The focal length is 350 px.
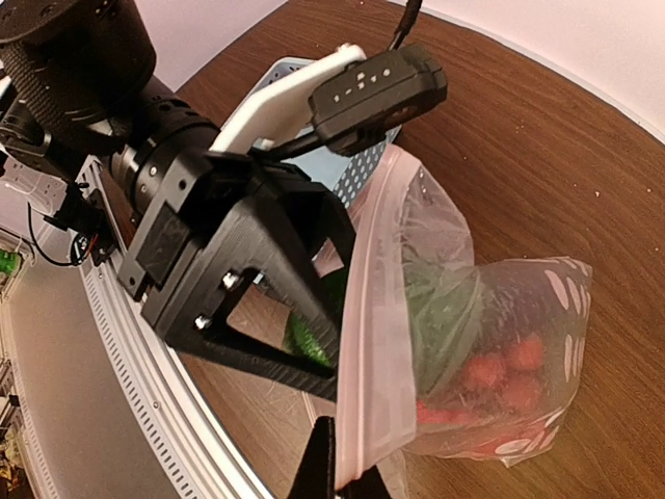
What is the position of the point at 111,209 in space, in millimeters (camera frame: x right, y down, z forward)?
(-457, -77, 610)

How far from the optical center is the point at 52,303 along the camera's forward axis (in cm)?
57.9

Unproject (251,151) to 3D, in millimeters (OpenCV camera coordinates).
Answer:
(-36, -40, 142)

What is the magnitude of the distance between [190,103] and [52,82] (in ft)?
2.10

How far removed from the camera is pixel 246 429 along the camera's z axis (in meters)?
0.38

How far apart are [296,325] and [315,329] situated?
0.02 m

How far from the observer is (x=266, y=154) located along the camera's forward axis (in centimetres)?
14.4

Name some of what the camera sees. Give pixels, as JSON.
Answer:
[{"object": "zipper strip", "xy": [379, 343]}]

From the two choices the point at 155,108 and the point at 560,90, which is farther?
the point at 560,90

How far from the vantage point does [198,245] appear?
11.0 cm

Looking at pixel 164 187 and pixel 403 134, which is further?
pixel 403 134

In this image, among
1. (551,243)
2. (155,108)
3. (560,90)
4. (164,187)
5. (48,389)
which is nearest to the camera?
(164,187)

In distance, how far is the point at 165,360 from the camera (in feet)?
1.47

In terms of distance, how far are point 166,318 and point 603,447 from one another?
0.42 meters

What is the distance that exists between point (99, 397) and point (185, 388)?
0.20 m

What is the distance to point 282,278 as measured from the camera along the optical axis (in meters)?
0.11

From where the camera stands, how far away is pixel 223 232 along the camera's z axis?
10.6cm

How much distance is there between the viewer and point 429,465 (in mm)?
313
